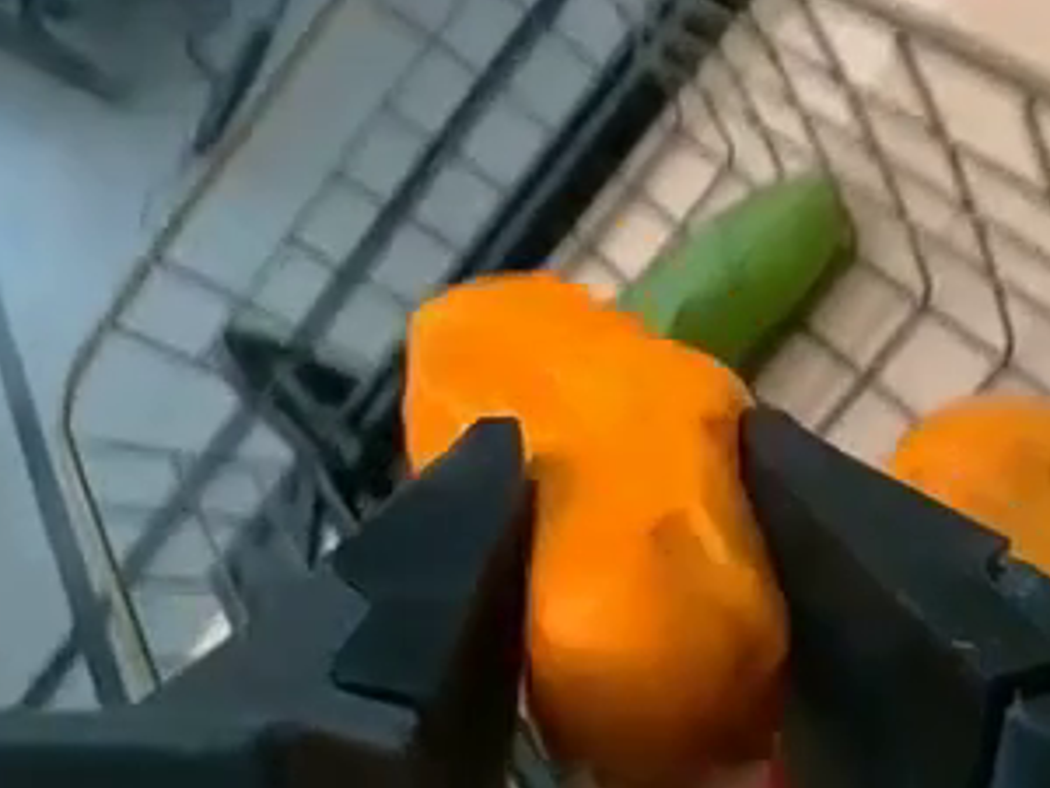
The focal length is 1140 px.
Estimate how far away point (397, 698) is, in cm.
5.8
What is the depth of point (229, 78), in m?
2.295
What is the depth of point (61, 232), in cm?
256.3
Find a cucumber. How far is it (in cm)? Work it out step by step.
Pixel: (726, 288)
Endpoints: (705, 225), (804, 309)
Size in the image = sqrt((804 - 705)^2 + (309 - 225)^2) = 130 px
Actual size ≈ 3.8 cm
Depth = focal length * actual size / size in the image = 1140 * 3.8 / 130 = 33.3 cm
